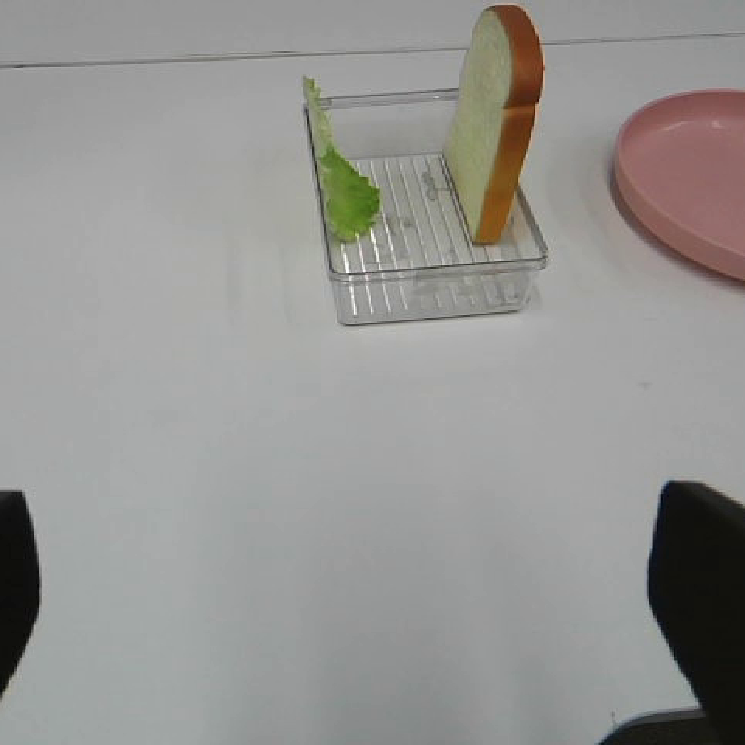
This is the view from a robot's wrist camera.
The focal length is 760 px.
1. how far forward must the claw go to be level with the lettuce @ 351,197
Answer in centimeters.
41.6 centimeters.
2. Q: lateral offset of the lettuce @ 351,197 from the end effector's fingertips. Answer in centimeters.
1.2 centimeters right.
